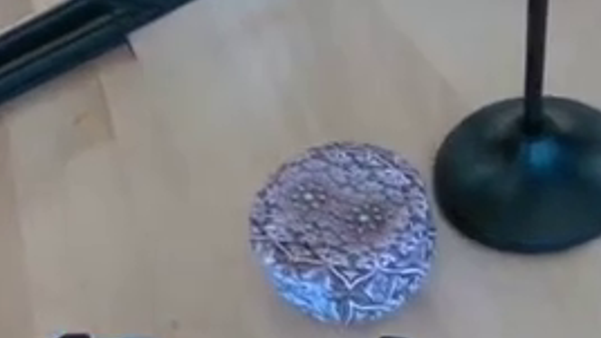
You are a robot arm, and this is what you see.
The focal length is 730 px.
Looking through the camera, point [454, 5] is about 14.2 inches away.
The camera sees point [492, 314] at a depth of 10.3 inches.
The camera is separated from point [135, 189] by 21.1 inches.
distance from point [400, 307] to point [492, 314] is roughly 1.2 inches
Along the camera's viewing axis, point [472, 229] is 10.9 inches out.
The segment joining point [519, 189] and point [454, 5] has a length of 4.8 inches.
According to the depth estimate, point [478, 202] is 10.9 inches from the camera.
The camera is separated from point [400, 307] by 10.6 inches.
